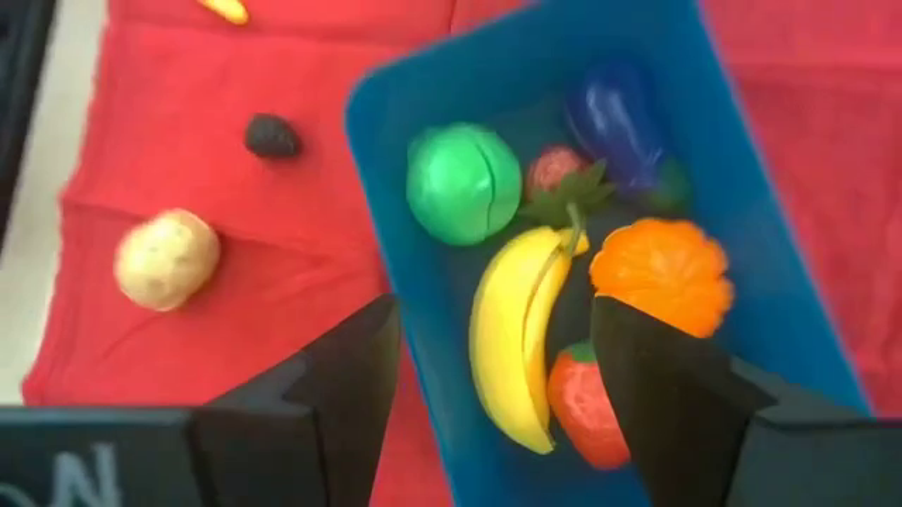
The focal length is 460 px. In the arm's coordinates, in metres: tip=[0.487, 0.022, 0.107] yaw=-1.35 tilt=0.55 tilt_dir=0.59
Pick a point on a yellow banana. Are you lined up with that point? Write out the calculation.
Yellow banana: pixel (527, 269)
Where the gripper would land: (516, 325)
Offset right in the image ≈ 0.005 m
Offset up in the image ≈ 0.023 m
Image right, in the arm's axes = (cos(yaw), sin(yaw)) = (cos(-1.35), sin(-1.35)) = (0.219, -0.976)
Image up, in the arm's axes = (-sin(yaw), cos(yaw)) = (0.976, 0.219)
Move = offset right * image right + offset up * image up = 0.005 * (0.219, -0.976) + 0.023 * (0.976, 0.219) = (0.024, 0.000) m
New position = tip + move = (0.487, 0.022) + (0.024, 0.000) = (0.511, 0.022) m
Length of the move = sqrt(0.024^2 + 0.000^2) = 0.024 m
Lined up (within 0.02 m)? 0.024 >= 0.02, so no
